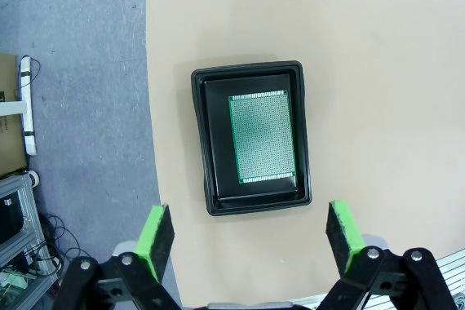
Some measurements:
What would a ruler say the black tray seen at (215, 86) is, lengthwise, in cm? Best guess, 19.0 cm.
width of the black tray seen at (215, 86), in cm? My estimate is 13.4 cm.
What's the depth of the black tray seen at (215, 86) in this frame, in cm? About 38.3 cm.
